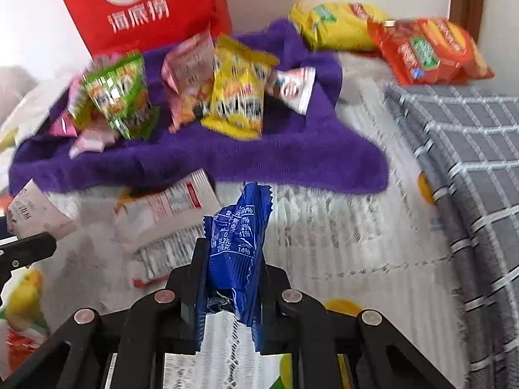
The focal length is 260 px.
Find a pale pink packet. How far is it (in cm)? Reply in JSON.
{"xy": [188, 63], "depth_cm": 20.7}
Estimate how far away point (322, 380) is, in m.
0.042
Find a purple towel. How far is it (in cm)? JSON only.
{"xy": [311, 149], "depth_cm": 16.8}
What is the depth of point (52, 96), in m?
0.414
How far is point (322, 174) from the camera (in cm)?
17.4
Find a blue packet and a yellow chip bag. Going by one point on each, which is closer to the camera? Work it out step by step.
Blue packet: at (235, 234), depth ≈ 9.6 cm
Yellow chip bag: at (334, 25), depth ≈ 28.0 cm
Compare the depths: 9.6 < 28.0
Closer to the camera: blue packet
